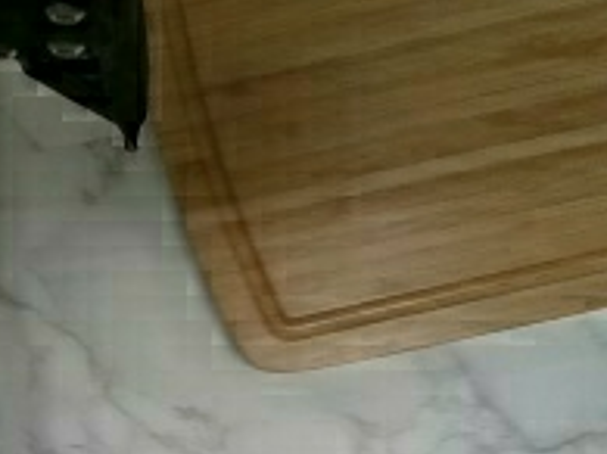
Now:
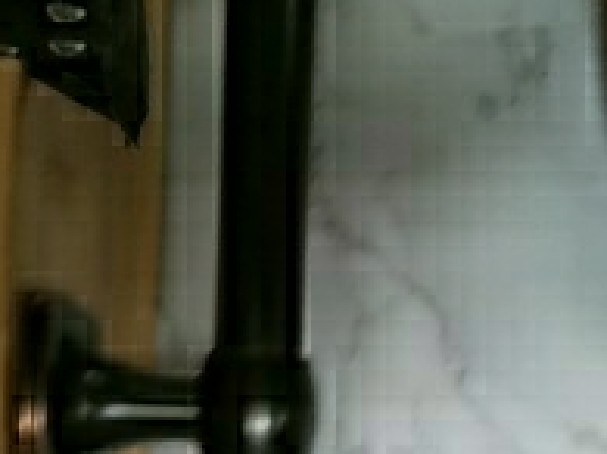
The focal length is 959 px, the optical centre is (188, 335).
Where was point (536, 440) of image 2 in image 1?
[160, 420]
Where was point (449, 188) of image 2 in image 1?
[74, 261]
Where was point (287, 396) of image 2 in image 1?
out of view
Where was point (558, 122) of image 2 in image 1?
[136, 206]
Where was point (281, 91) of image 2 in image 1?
out of view
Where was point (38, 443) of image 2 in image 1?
out of view
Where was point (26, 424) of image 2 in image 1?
out of view
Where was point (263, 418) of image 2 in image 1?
out of view
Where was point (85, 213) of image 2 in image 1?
out of view
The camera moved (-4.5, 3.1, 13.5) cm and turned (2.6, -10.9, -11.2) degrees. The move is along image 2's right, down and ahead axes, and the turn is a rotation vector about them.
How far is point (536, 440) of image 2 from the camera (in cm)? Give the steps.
Match in image 1: (160, 420)
Lens distortion: small
With the camera's turn undone = (160, 420) rotated by (-2.6, 10.9, 11.2) degrees = (322, 476)
Parallax in x = 322 - 536 = -214 px
Pixels from centre = 322 - 188 = 134 px
Depth = (focal length * move right - pixels from centre * move ahead) / parallax = (959 * (-4.5) - 134 * 13.5) / (-214) = (-4315.5 - 1809) / (-214) = -6124.5 / (-214) = 28.6 cm
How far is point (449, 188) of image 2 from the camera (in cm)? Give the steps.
Match in image 1: (74, 261)
Lens distortion: small
With the camera's turn undone = (74, 261) rotated by (-2.6, 10.9, 11.2) degrees = (268, 302)
Parallax in x = 268 - 449 = -181 px
Pixels from centre = 268 - 188 = 80 px
Depth = (focal length * move right - pixels from centre * move ahead) / parallax = (959 * (-4.5) - 80 * 13.5) / (-181) = (-4315.5 - 1080) / (-181) = -5395.5 / (-181) = 29.8 cm
